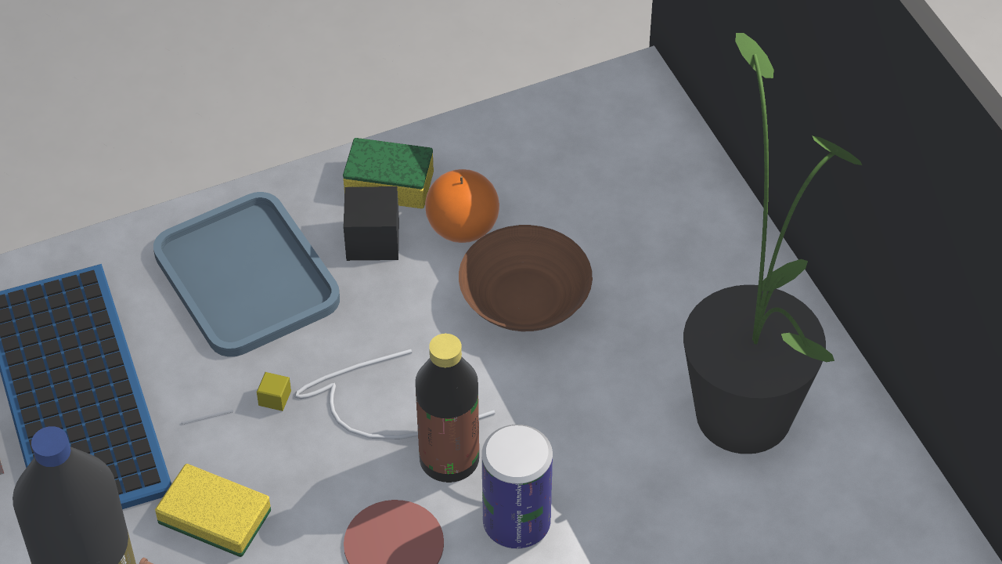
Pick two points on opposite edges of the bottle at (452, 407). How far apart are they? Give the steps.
True span: about 5.8 cm
Edge pixels: (416, 408), (477, 407)
Span in pixels = sqrt((477 - 416)^2 + (408 - 407)^2) = 61 px
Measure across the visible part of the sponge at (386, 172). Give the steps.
True span: about 9.4 cm
Edge pixels: (345, 167), (431, 178)
Span in pixels = sqrt((431 - 345)^2 + (178 - 167)^2) = 87 px
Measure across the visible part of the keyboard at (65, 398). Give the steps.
True span: about 13.0 cm
Edge pixels: (11, 415), (137, 377)
Span in pixels = sqrt((137 - 11)^2 + (415 - 377)^2) = 132 px
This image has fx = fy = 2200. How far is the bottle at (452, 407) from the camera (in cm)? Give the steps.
Depth = focal length * true span / span in pixels = 2200 * 5.8 / 61 = 209.2 cm
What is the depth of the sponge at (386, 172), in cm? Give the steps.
Depth = focal length * true span / span in pixels = 2200 * 9.4 / 87 = 237.7 cm
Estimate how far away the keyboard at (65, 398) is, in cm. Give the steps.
Depth = focal length * true span / span in pixels = 2200 * 13.0 / 132 = 216.7 cm
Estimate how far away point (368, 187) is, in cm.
233.1
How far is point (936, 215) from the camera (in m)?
1.999
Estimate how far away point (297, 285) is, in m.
2.315
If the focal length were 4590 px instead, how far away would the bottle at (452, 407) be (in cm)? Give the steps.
Depth = focal length * true span / span in pixels = 4590 * 5.8 / 61 = 436.4 cm
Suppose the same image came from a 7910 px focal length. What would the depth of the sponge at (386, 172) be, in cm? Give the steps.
Depth = focal length * true span / span in pixels = 7910 * 9.4 / 87 = 854.6 cm
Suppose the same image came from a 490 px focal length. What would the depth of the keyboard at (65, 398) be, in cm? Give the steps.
Depth = focal length * true span / span in pixels = 490 * 13.0 / 132 = 48.3 cm
